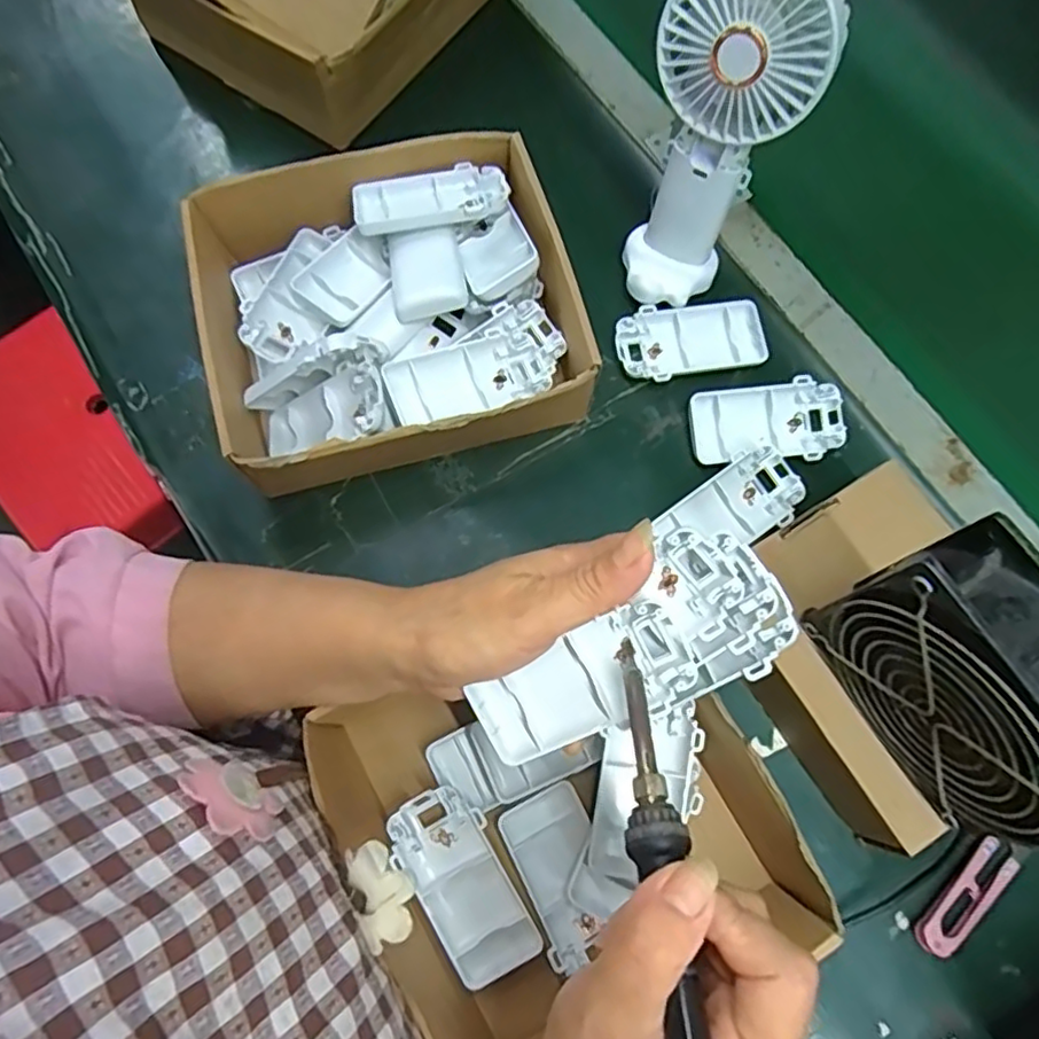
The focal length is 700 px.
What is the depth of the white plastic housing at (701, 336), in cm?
45.7
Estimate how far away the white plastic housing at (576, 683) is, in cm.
29.7
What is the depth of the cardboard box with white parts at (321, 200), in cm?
42.9
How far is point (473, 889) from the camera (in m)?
0.348
